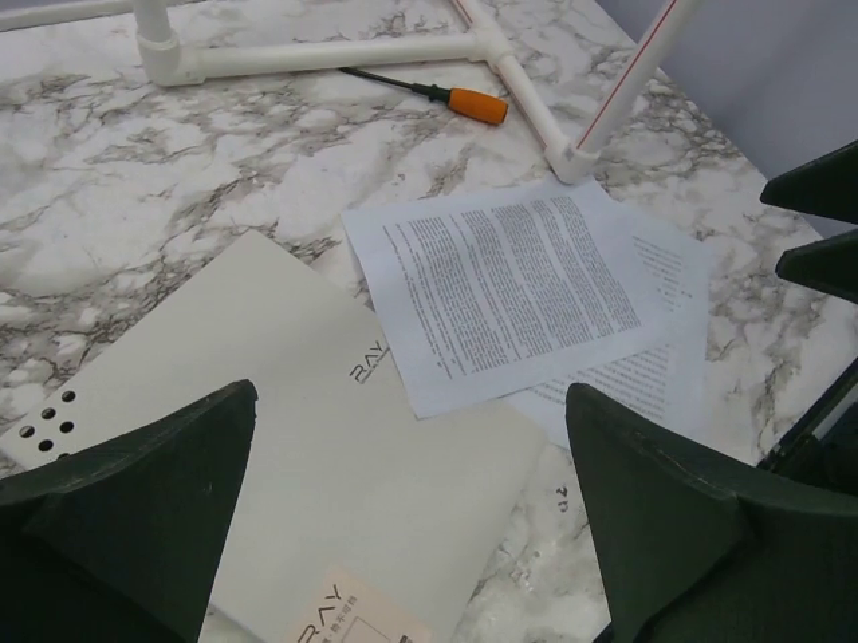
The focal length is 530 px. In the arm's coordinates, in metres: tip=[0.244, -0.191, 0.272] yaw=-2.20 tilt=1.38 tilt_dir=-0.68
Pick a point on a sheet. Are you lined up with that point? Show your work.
Sheet: pixel (507, 291)
Going straight down, the gripper lands at: (330, 523)
Error right in the image ≈ 0.146 m
Error up in the image ≈ 0.211 m
Image right, in the arm's axes = (cos(yaw), sin(yaw)) = (cos(-2.20), sin(-2.20)) = (-0.589, -0.808)
Image up, in the arm's axes = (-sin(yaw), cos(yaw)) = (0.808, -0.589)
Move = error right × image right + error up × image up = 0.146 × (-0.589, -0.808) + 0.211 × (0.808, -0.589) = (0.084, -0.242) m
New position = tip + move = (0.244, -0.191) + (0.084, -0.242) = (0.328, -0.433) m
Length of the move = √(0.084² + (-0.242)²) = 0.256 m
Lined up (within 0.02 m)? 0.256 ≥ 0.02, so no
